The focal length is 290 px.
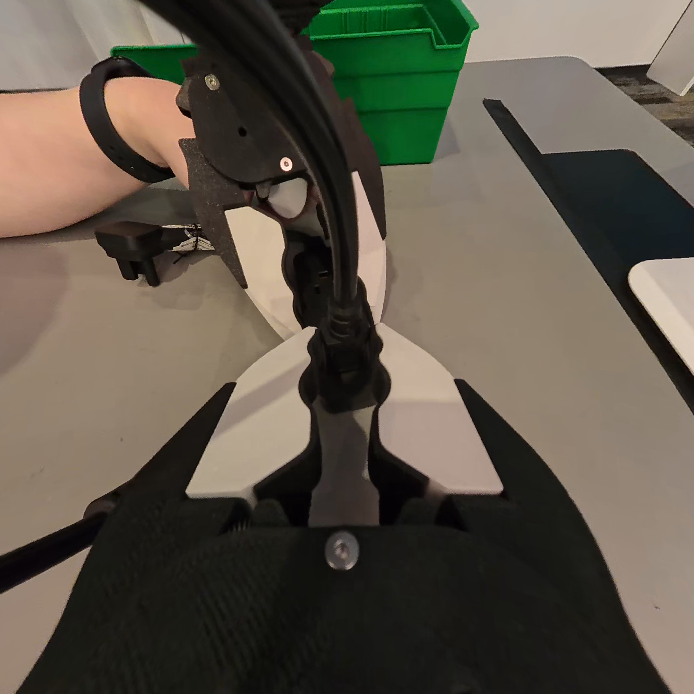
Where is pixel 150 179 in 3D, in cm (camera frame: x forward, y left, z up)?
(22.2, 15.0, 12.8)

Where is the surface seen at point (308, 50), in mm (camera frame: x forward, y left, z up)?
(137, 18, 140)

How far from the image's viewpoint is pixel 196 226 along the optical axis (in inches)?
9.64

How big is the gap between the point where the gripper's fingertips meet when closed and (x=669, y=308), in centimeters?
23.0

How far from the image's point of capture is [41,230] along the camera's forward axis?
0.261 metres

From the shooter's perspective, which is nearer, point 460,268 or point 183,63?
point 183,63

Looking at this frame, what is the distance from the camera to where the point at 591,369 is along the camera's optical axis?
0.600 ft

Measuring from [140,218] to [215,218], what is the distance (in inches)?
7.59

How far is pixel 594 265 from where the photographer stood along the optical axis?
0.228 m

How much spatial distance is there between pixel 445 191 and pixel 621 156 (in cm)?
19.7

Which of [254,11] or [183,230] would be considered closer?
[254,11]

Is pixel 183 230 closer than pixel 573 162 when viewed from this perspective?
Yes

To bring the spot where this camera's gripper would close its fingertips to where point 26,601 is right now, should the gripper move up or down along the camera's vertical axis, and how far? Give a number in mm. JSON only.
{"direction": "down", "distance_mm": 123}

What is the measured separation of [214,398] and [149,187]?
328mm

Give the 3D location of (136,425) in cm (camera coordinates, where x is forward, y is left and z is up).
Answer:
(17.5, 12.6, -4.7)

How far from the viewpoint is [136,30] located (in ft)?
5.919

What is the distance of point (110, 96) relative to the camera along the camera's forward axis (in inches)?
7.11

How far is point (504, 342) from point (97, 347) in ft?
0.924

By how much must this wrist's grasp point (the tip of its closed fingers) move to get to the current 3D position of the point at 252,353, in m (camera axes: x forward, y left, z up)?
(0.052, 0.063, -0.011)

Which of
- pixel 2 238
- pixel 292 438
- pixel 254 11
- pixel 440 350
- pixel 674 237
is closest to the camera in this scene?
pixel 254 11

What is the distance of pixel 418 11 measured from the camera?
13.40 inches

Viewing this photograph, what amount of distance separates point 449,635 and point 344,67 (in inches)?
12.89

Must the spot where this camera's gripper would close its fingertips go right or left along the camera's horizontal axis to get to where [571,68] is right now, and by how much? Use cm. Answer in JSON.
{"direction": "right", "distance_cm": 32.8}

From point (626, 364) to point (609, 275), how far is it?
0.262 ft

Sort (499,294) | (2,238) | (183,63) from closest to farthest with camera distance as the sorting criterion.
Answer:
1. (183,63)
2. (499,294)
3. (2,238)

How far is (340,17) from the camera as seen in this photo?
342 mm

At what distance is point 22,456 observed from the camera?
0.548ft
